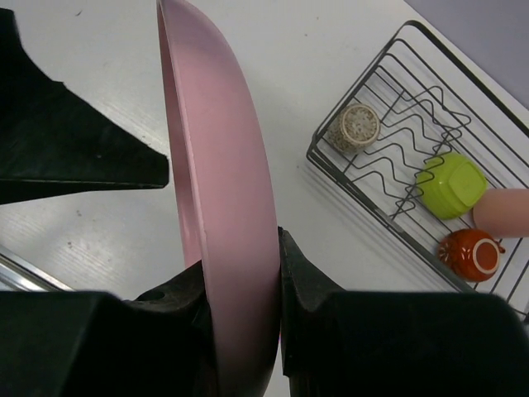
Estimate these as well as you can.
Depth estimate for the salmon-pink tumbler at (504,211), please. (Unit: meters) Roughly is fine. 0.50 meters
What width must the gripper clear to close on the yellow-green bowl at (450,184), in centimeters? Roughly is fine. 10 centimeters
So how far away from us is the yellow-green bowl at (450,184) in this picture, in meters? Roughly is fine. 0.49 meters
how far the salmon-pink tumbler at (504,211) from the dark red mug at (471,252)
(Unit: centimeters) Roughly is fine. 10 centimeters
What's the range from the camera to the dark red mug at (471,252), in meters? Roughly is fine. 0.47 meters
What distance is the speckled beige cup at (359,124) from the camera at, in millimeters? 475 millimeters
